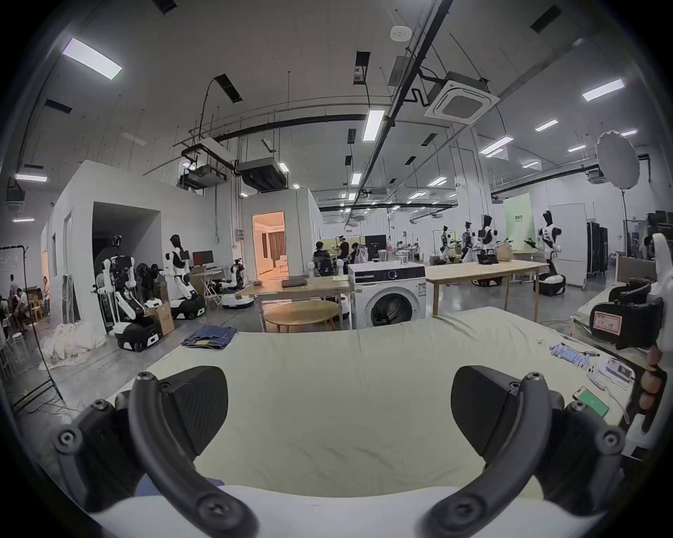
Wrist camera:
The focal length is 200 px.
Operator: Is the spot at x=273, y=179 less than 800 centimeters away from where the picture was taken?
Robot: Yes
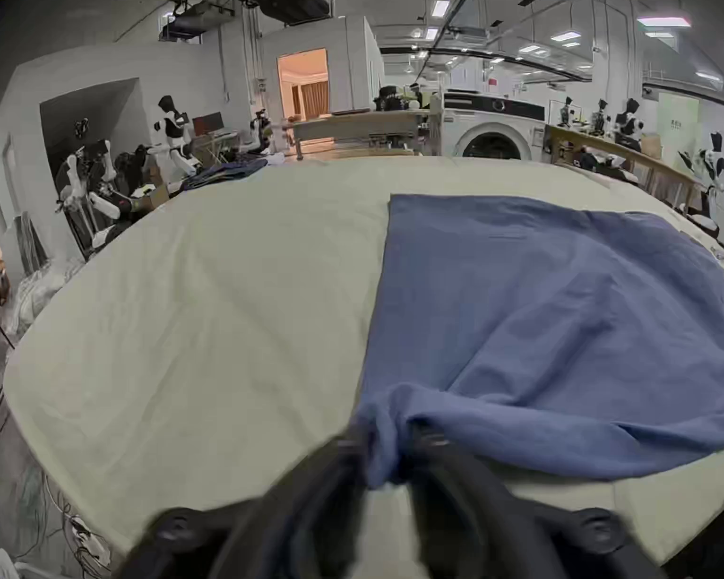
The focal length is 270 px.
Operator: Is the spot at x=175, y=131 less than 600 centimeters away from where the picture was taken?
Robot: Yes
